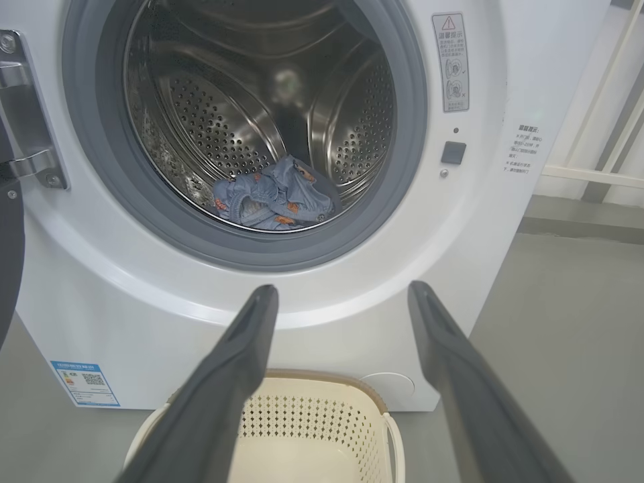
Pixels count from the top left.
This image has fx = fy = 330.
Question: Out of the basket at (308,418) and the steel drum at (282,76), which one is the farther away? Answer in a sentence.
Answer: Of the basket at (308,418) and the steel drum at (282,76), the more distant from the viewpoint is the steel drum.

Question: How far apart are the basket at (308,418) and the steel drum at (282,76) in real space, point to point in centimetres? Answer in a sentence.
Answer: As the crow flies, the basket at (308,418) to the steel drum at (282,76) is 56.1 cm.

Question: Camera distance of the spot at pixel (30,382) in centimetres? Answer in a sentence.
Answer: The spot at pixel (30,382) lies at roughly 57.0 cm from the camera.

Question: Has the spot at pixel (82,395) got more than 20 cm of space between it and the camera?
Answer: yes

